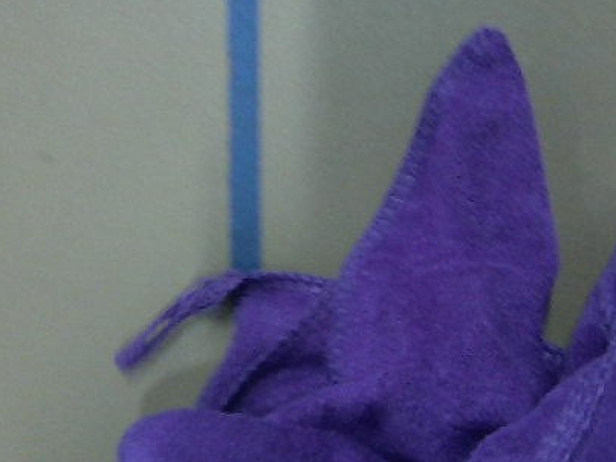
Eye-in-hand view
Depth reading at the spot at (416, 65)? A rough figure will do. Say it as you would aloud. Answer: two hundred twenty-five millimetres
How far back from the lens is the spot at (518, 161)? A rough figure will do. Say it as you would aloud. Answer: two hundred twenty millimetres
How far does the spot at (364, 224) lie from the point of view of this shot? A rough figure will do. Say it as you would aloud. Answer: two hundred twenty-seven millimetres
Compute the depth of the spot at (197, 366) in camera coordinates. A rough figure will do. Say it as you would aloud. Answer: two hundred thirty-four millimetres
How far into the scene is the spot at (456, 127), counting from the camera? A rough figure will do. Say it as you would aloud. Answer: two hundred twenty-three millimetres
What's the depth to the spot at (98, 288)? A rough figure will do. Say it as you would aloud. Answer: two hundred thirty-eight millimetres
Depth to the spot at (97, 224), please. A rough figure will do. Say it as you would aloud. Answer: two hundred thirty-eight millimetres
